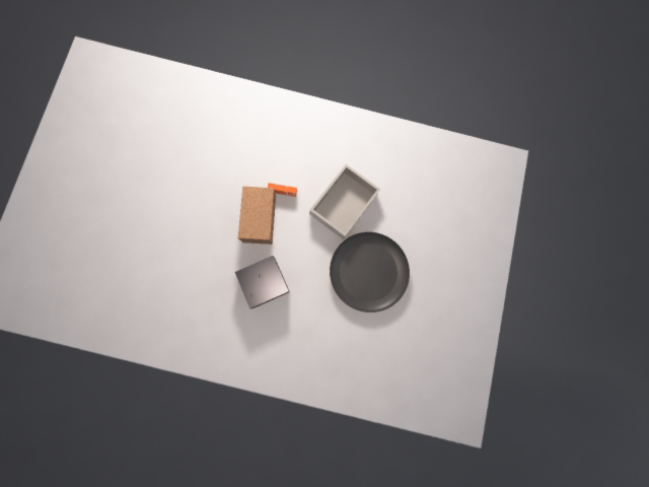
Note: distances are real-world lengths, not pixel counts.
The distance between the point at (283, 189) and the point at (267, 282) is 221 mm.
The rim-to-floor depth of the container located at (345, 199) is 38 mm.
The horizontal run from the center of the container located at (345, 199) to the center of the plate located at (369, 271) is 173 mm.
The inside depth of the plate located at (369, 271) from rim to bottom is 17 mm.
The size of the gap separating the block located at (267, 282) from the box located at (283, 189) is 154 mm.
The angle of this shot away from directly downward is 10 deg.
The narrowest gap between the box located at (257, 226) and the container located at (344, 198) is 82 mm.
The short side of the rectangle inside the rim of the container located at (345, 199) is 89 mm.
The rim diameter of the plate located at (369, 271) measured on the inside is 183 mm.
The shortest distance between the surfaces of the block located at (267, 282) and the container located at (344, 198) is 132 mm.
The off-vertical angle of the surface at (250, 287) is 90 deg.
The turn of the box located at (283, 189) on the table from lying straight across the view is 9 deg.
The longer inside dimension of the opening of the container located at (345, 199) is 128 mm.
